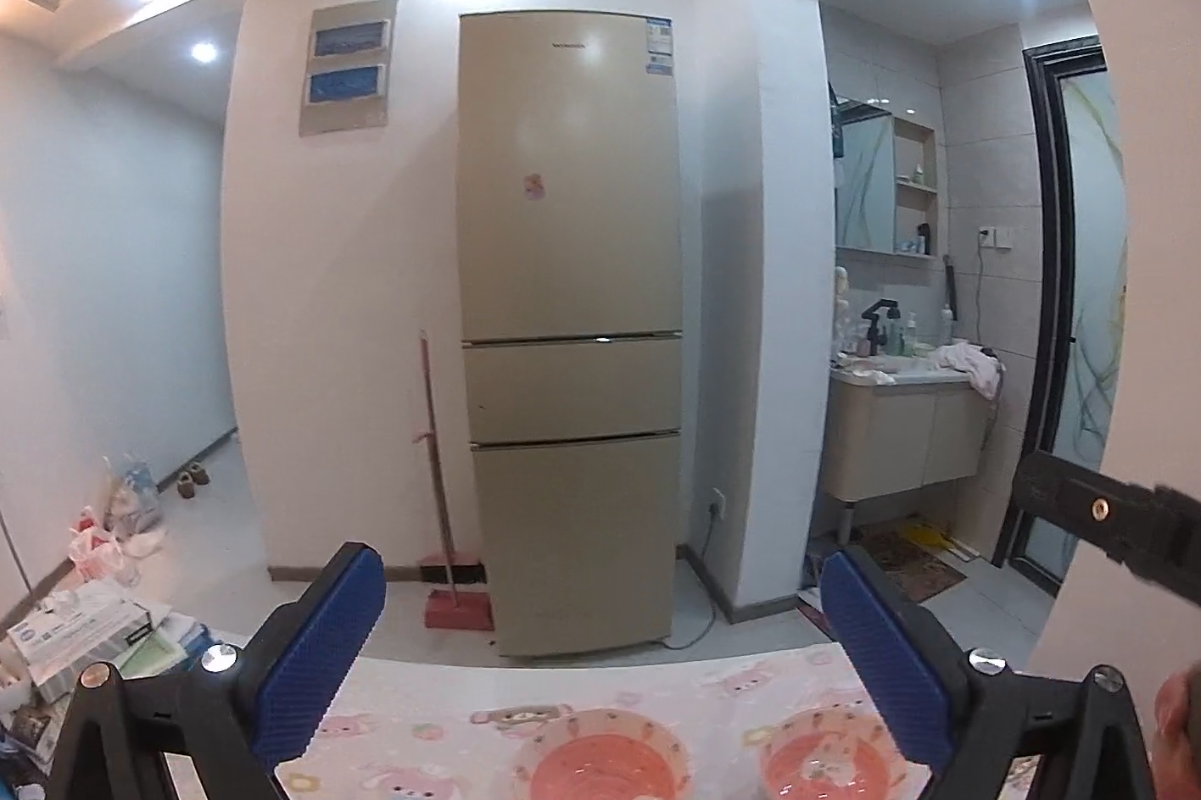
Input: Please work out how wide the fridge is. Tell me briefly.
Output: Approximately 504 millimeters.
Input: how far is it the fridge located at (566, 172) to the pink strawberry bowl located at (603, 780)
Tell me briefly.
Output: Estimated: 1116 millimeters.
Input: What is the distance between the camera and the fridge? Tell me briefly.
Output: 1096 millimeters, roughly.
Input: Say the depth of the pink strawberry bowl located at (603, 780). Tell me briefly.
Output: Somewhere near 308 millimeters.
